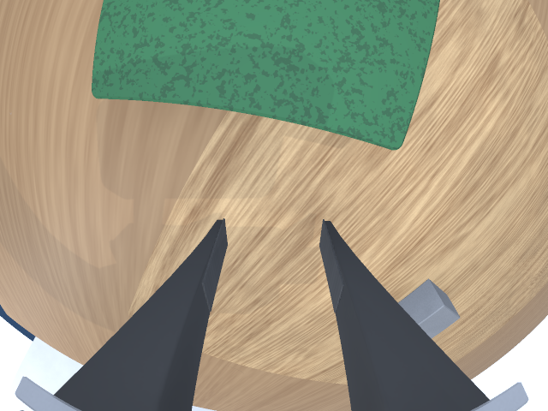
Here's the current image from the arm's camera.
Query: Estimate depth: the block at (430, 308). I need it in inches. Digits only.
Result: 4.4
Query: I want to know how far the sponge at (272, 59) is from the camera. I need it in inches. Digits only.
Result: 1.9
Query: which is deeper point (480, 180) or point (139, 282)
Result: point (139, 282)
